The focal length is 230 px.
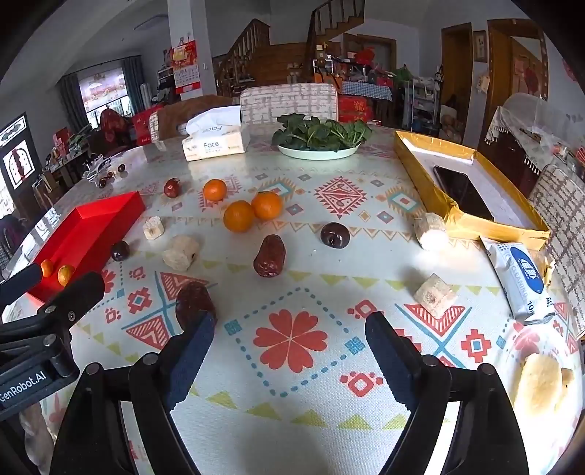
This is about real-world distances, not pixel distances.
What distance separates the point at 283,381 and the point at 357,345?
61 millimetres

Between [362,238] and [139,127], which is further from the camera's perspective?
[139,127]

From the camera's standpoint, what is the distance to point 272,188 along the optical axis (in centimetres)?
32.3

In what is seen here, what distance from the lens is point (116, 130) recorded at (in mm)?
2348

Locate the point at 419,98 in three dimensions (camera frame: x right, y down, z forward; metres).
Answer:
(2.130, -2.514, 2.567)

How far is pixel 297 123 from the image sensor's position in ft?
1.264

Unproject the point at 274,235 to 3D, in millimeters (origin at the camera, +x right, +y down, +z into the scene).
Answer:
(-14, -16, 216)

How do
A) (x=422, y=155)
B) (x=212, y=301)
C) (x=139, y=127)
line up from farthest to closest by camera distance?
(x=139, y=127), (x=422, y=155), (x=212, y=301)

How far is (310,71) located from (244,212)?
9.289ft

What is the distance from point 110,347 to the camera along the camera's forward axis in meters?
0.154

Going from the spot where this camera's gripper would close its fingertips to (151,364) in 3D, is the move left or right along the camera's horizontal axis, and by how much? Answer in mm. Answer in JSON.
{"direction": "left", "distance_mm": 51}

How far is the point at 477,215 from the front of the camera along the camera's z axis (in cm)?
23.2

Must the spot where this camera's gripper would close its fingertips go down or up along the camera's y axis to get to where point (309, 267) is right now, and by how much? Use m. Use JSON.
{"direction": "up", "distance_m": 0.022}

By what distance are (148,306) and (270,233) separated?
0.155m

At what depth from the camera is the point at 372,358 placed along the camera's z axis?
0.475ft

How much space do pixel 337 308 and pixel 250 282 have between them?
82mm

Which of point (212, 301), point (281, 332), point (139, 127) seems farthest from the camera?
point (139, 127)

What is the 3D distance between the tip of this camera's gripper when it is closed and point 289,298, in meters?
0.061

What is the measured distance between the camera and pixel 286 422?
11.8 centimetres

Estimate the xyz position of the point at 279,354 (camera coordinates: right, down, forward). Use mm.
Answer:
(-7, 76, 155)

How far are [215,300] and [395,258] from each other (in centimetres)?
18.0

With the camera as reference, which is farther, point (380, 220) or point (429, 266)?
point (380, 220)

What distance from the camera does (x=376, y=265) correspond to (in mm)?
207

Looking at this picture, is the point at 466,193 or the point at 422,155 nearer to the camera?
the point at 466,193

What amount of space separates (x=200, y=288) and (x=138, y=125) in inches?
122.47

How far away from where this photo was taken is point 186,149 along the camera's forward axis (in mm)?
427

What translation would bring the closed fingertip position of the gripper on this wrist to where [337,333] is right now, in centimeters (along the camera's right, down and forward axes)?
(3.6, 2.6, 3.4)
